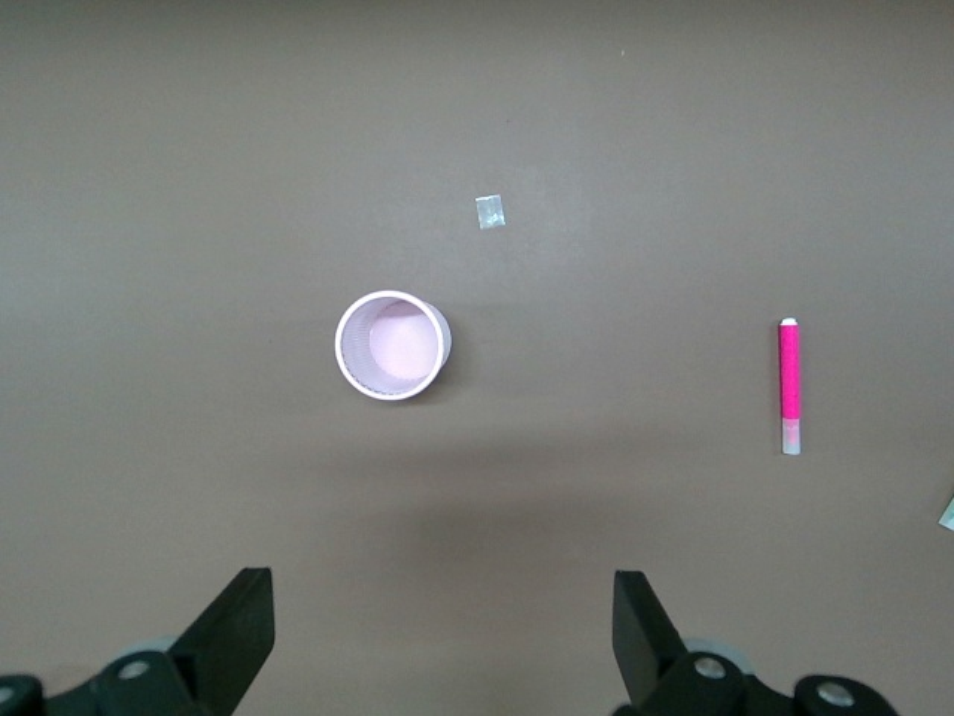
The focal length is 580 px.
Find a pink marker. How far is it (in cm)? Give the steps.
Position in the image: (790, 372)
Opposite edges: (788, 318), (792, 454)
Size in the image = √((792 - 788)² + (454 - 318)²) = 136 px
True size ≈ 13.2 cm
Distance = focal length × true size / size in the image = 580 × 13.2 / 136 = 56.3 cm
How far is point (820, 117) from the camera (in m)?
0.526
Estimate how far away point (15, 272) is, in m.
0.569
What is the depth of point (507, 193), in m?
0.544
